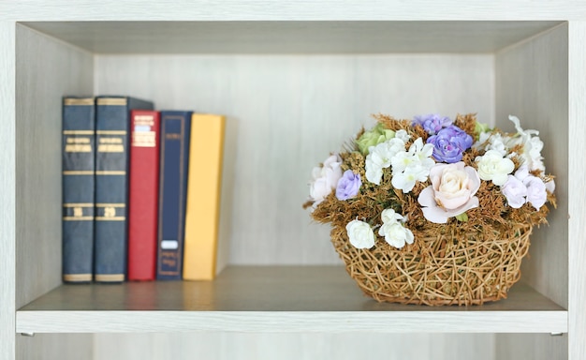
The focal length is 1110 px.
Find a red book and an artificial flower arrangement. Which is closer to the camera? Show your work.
Red book: pixel (143, 194), depth ≈ 150.5 cm
Artificial flower arrangement: pixel (433, 208), depth ≈ 128.8 cm
Comparison: 128.8 < 150.5
Answer: artificial flower arrangement
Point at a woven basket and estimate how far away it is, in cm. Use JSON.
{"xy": [438, 265], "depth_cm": 132.9}
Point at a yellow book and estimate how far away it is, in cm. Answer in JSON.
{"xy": [202, 196], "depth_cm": 150.5}
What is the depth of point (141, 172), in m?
1.504
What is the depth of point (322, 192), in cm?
136.0
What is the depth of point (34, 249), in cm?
138.5
